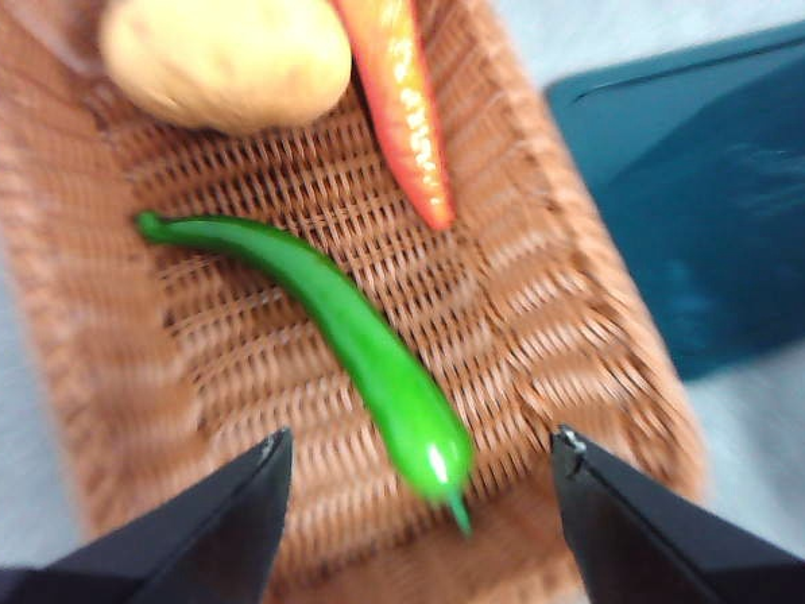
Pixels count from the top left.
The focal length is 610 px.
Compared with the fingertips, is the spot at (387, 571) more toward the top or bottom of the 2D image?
Bottom.

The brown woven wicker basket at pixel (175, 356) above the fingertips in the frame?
Yep.

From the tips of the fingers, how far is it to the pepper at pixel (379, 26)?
185 millimetres.

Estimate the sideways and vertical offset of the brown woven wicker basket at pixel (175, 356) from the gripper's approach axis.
97 millimetres left, then 24 millimetres down.

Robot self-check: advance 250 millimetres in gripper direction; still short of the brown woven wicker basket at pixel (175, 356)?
Nope.

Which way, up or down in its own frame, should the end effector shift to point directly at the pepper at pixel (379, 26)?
Up.

